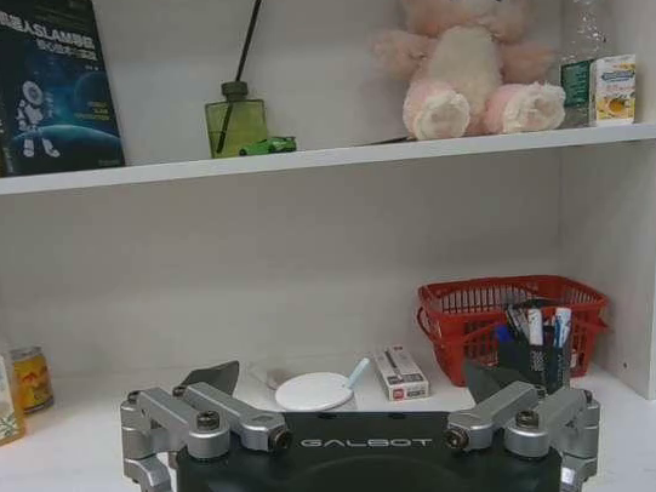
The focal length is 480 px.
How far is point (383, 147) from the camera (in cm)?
46.5
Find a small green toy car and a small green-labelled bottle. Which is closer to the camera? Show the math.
Small green toy car: pixel (274, 144), depth ≈ 58.5 cm
Small green-labelled bottle: pixel (240, 114), depth ≈ 72.1 cm
Depths: 58.5 < 72.1
Closer: small green toy car
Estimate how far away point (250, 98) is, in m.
0.76
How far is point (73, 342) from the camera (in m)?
0.83
